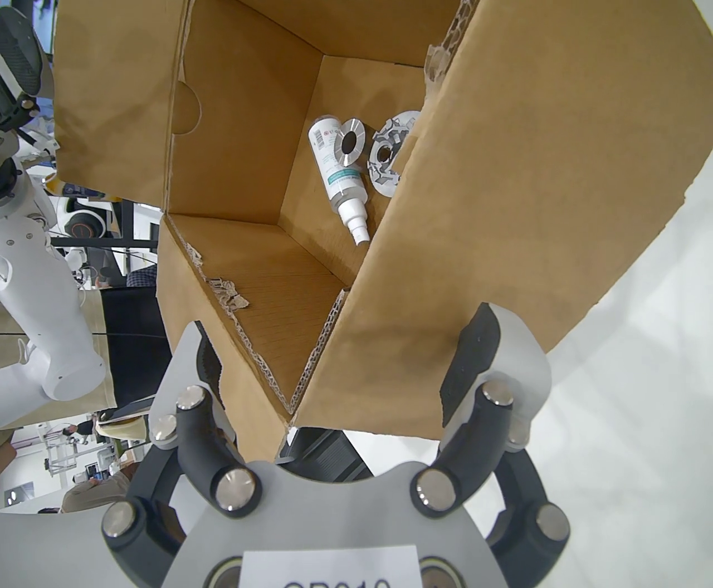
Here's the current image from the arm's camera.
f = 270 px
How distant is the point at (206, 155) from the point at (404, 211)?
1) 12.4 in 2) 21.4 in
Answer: 1) 12.4 in
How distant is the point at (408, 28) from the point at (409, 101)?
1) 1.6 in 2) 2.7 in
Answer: 2) 2.7 in
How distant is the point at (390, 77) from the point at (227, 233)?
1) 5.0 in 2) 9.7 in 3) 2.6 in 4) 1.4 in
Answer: 2) 9.7 in
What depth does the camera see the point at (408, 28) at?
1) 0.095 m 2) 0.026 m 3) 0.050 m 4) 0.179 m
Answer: 4) 0.179 m
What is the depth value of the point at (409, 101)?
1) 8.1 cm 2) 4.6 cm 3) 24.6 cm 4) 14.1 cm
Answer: 3) 24.6 cm
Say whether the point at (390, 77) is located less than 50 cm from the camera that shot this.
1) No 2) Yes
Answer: 2) Yes
